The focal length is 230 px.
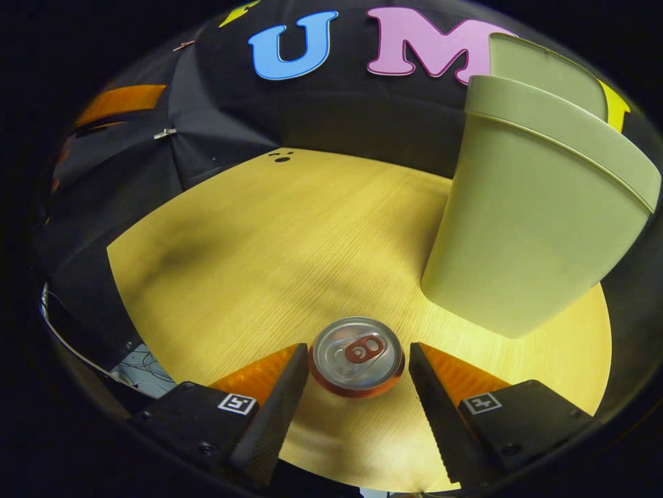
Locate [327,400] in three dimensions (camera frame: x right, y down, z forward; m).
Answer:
(-0.009, 0.159, 0.162)

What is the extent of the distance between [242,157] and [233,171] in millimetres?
234

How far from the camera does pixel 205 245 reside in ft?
1.194

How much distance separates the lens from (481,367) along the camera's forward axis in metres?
0.168

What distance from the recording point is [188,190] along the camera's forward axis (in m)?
0.591

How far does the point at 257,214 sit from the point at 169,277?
0.226 meters

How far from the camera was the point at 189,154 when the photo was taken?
750mm

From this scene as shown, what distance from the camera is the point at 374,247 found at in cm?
33.9

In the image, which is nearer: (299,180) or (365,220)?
(365,220)

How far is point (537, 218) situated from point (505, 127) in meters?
0.079

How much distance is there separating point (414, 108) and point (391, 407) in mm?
631

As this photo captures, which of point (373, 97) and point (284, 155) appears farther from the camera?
point (284, 155)

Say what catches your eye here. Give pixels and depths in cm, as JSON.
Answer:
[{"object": "pop can", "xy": [356, 356], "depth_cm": 11.5}]

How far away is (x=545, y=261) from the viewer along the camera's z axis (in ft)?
0.387

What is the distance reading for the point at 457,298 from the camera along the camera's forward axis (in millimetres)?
216

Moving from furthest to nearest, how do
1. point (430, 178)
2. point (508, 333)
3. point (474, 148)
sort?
point (430, 178)
point (508, 333)
point (474, 148)

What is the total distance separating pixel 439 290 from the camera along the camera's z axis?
0.761 ft

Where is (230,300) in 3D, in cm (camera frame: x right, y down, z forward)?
(-13.7, 7.5, 26.9)
